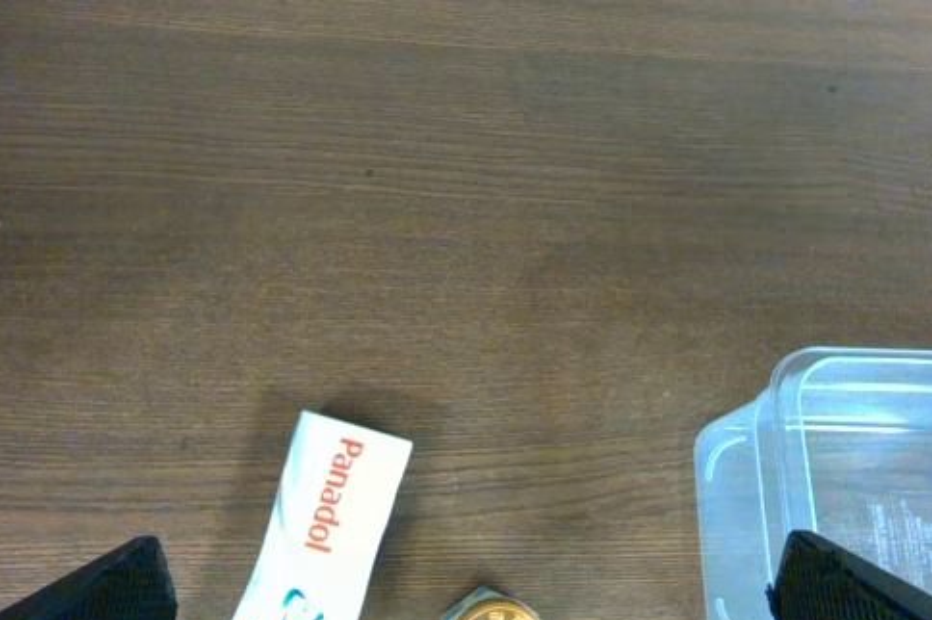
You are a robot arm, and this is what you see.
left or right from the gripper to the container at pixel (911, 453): Right.
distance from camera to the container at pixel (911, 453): 12.7 inches.
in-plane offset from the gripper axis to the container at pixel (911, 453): Right 8.9 inches, then down 4.7 inches.
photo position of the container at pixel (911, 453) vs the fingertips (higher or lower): Higher.
